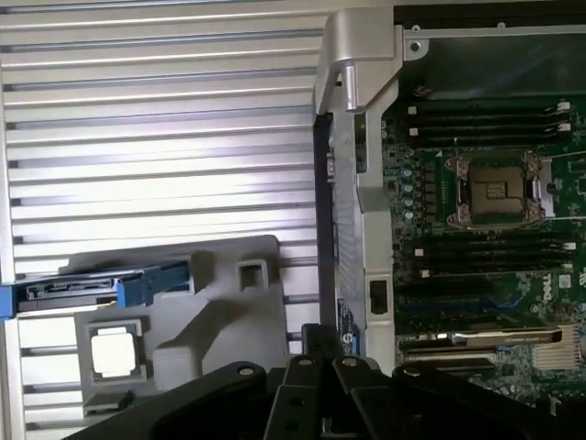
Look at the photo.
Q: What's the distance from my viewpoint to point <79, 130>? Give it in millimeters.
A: 377 millimeters.
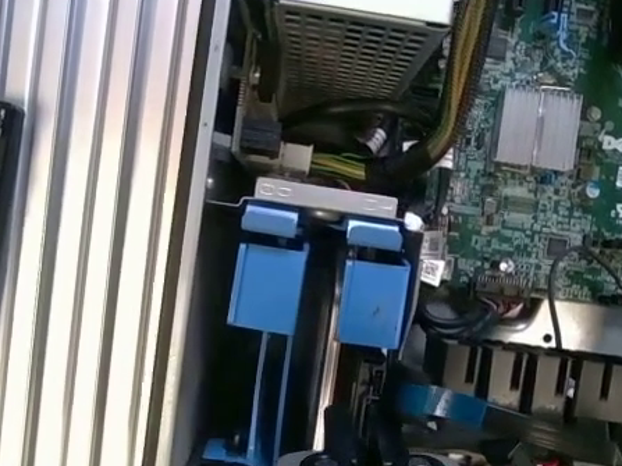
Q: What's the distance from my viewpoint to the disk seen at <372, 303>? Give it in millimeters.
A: 171 millimeters.
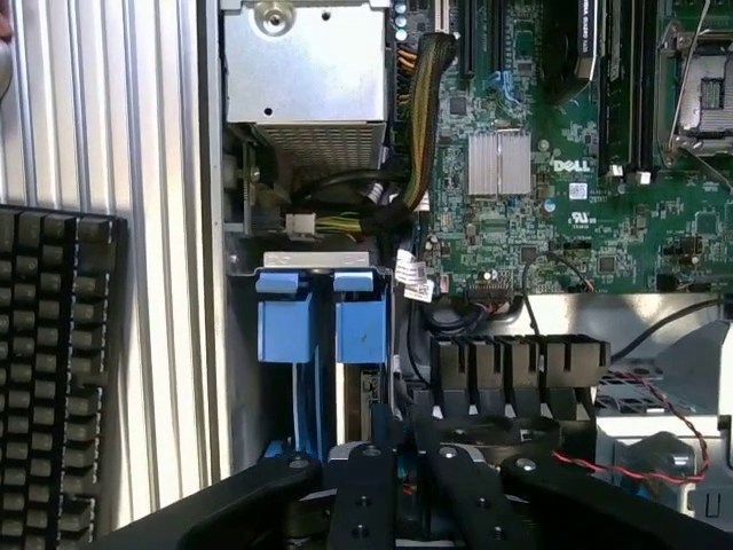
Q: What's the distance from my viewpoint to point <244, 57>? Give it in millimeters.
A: 176 millimeters.
